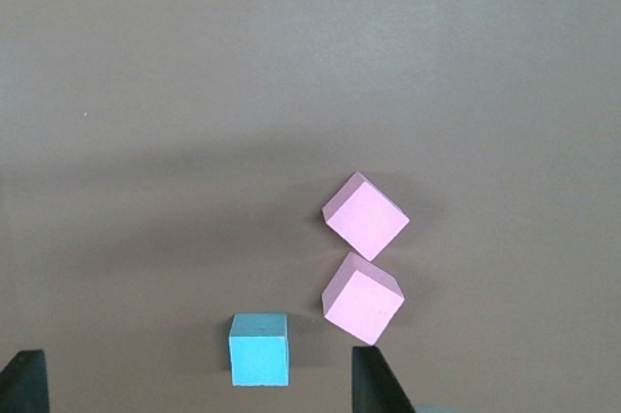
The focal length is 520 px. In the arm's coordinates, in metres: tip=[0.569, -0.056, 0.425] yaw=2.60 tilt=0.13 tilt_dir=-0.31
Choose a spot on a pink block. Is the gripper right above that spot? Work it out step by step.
Pink block: pixel (368, 220)
Where the gripper would land: (271, 163)
Offset right in the image ≈ 0.100 m
Offset up in the image ≈ -0.050 m
Image right, in the arm's axes = (cos(yaw), sin(yaw)) = (cos(2.60), sin(2.60)) = (-0.857, 0.516)
Image up, in the arm's axes = (-sin(yaw), cos(yaw)) = (-0.516, -0.857)
Move = offset right · image right + offset up · image up = 0.100 · (-0.857, 0.516) + (-0.050) · (-0.516, -0.857) = (-0.060, 0.094) m
Target = tip + move = (0.569, -0.056) + (-0.060, 0.094) = (0.509, 0.038) m
Length of the move = √((-0.060)² + 0.094²) = 0.112 m
Lined up (within 0.02 m)? 0.112 ≥ 0.02, so no
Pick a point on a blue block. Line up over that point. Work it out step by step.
Blue block: pixel (260, 334)
Where the gripper would land: (271, 163)
Offset right in the image ≈ -0.010 m
Offset up in the image ≈ -0.182 m
Image right, in the arm's axes = (cos(yaw), sin(yaw)) = (cos(2.60), sin(2.60)) = (-0.857, 0.516)
Image up, in the arm's axes = (-sin(yaw), cos(yaw)) = (-0.516, -0.857)
Move = offset right · image right + offset up · image up = -0.010 · (-0.857, 0.516) + (-0.182) · (-0.516, -0.857) = (0.102, 0.151) m
Target = tip + move = (0.569, -0.056) + (0.102, 0.151) = (0.671, 0.095) m
Length of the move = √(0.102² + 0.151²) = 0.182 m
Already lined up (within 0.02 m)? 0.182 ≥ 0.02, so no
